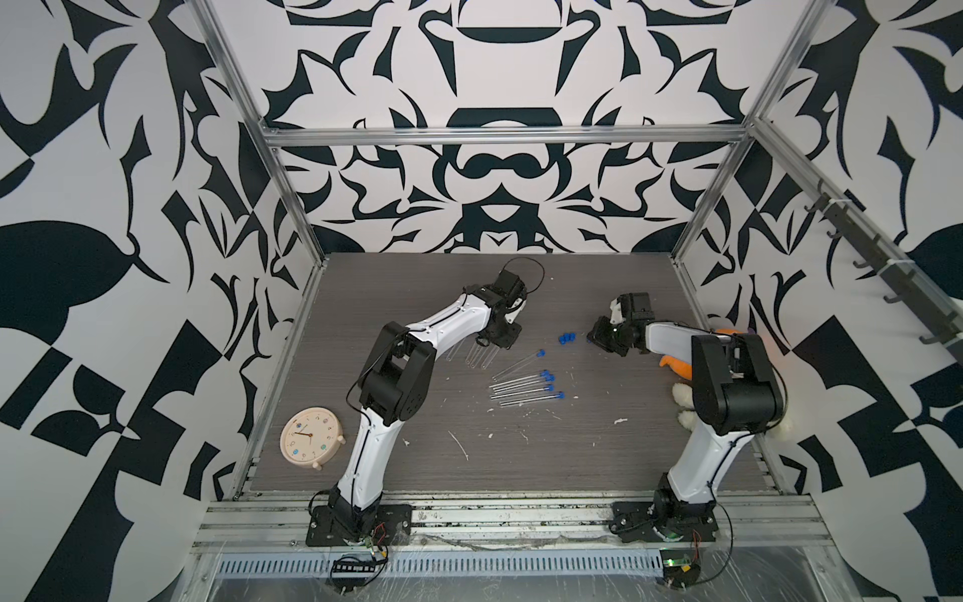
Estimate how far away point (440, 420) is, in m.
0.91
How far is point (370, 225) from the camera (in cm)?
119.7
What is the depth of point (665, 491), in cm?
68.0
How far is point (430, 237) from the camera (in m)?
1.24
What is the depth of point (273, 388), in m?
0.99
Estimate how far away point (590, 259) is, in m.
1.25
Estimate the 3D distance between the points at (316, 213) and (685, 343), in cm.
105.3
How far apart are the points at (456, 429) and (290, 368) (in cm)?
49.4
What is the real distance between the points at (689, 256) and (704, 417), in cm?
85.0
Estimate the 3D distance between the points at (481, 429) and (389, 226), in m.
0.68
